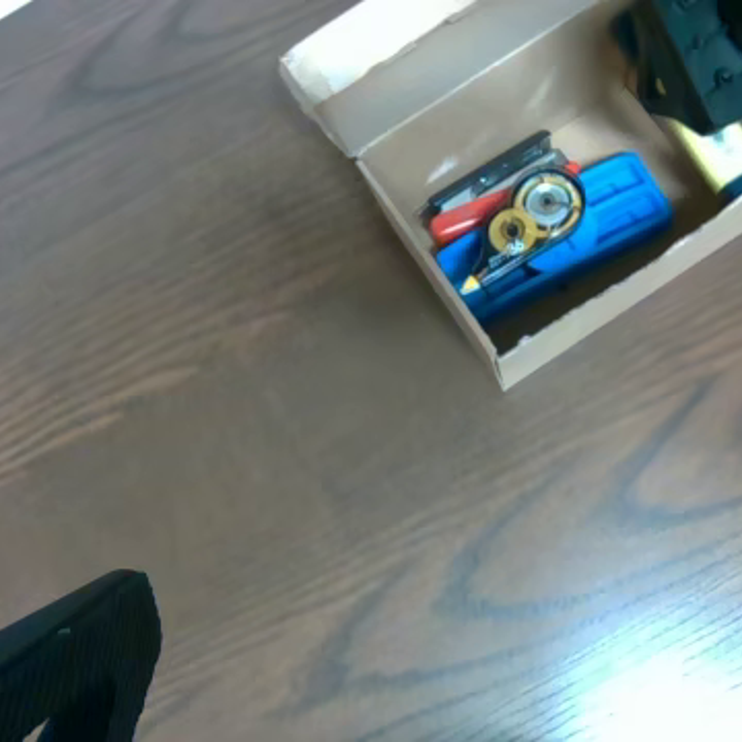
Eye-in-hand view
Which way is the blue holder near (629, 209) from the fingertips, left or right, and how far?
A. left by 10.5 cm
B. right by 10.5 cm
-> B. right by 10.5 cm
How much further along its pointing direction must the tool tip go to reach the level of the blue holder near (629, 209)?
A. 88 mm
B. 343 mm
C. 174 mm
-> B. 343 mm
